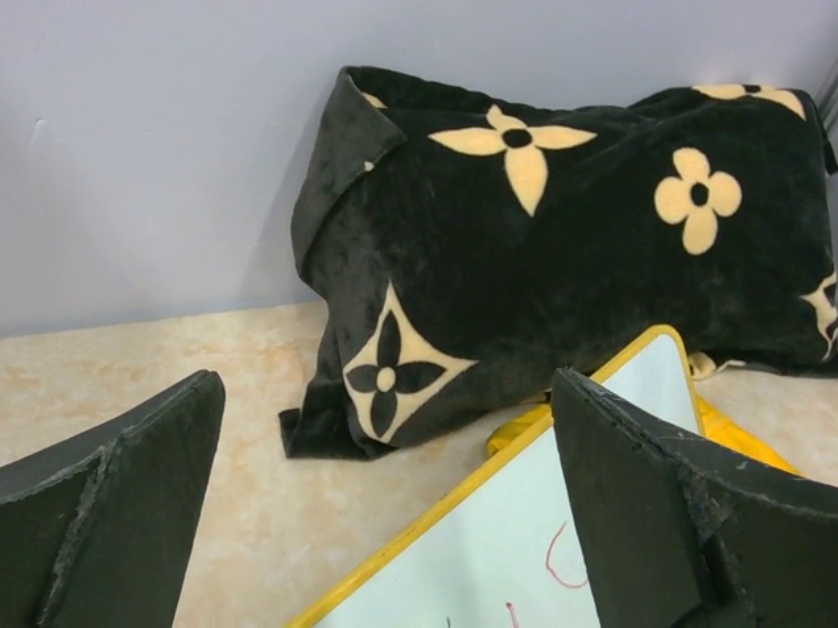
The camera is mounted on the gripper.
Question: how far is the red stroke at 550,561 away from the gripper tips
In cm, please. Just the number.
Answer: 22.1

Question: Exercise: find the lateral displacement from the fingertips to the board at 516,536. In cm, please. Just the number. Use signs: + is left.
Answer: -6.9

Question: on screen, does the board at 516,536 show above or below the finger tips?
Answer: below

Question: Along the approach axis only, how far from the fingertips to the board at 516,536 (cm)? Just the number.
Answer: 2.1

